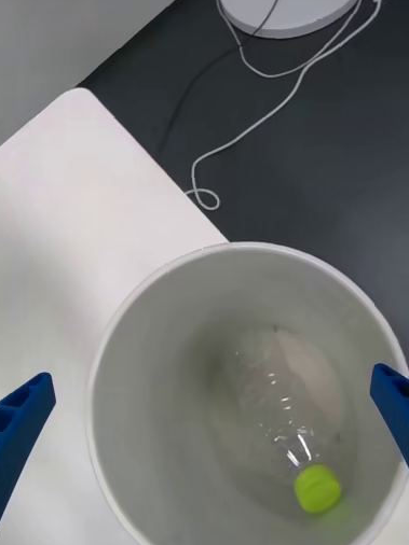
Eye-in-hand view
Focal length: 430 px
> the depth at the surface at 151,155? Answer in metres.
Estimated at 1.548 metres.
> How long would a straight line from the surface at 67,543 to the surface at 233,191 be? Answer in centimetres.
Around 111.3 centimetres, point to point.
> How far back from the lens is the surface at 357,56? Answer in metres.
1.440 metres or so.
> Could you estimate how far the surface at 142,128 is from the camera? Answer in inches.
Maybe 62.8 inches.
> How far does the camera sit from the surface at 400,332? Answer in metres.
Depth: 1.135 metres.
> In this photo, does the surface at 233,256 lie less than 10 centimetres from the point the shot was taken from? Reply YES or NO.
NO
